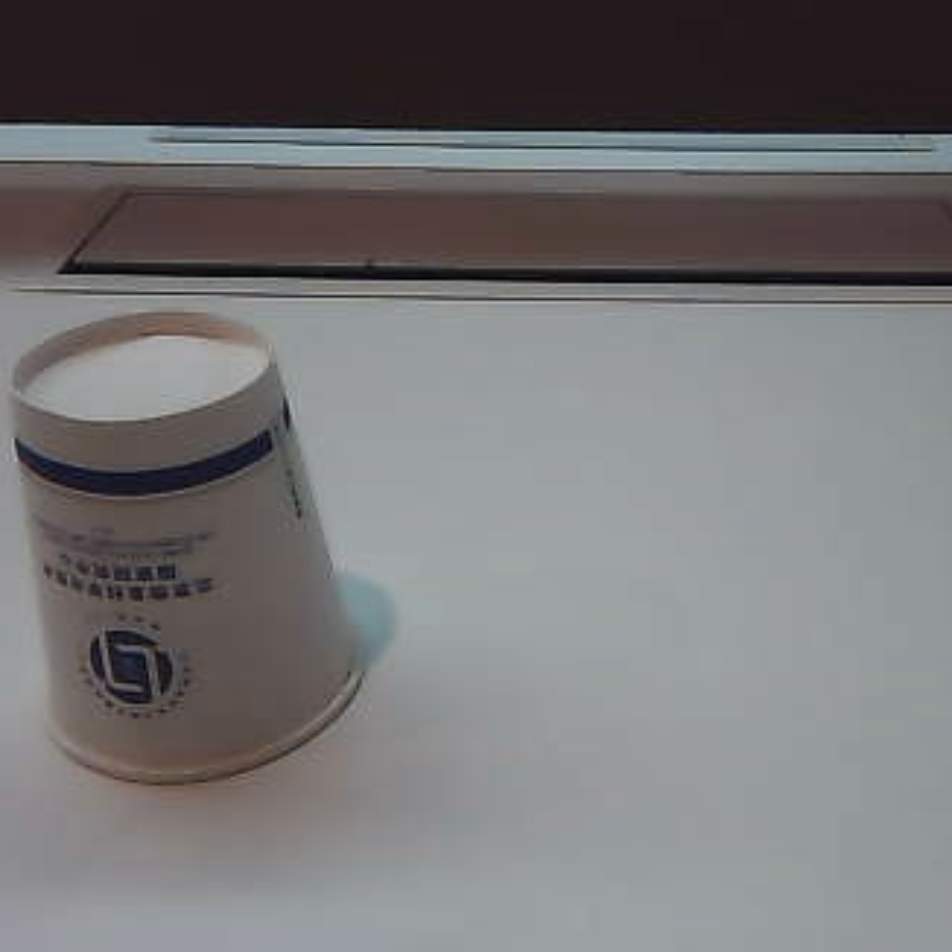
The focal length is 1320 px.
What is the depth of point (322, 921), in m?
0.269
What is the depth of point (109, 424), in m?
0.263
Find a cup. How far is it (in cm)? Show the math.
Pixel: (179, 553)
Endpoints: (155, 312), (221, 777)
Span in the image = √((221 - 155)² + (777 - 312)²) = 470 px
True span ≈ 10.7 cm
Depth = focal length × true span / span in the image = 1320 × 10.7 / 470 = 30.1 cm
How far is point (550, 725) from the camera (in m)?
0.320
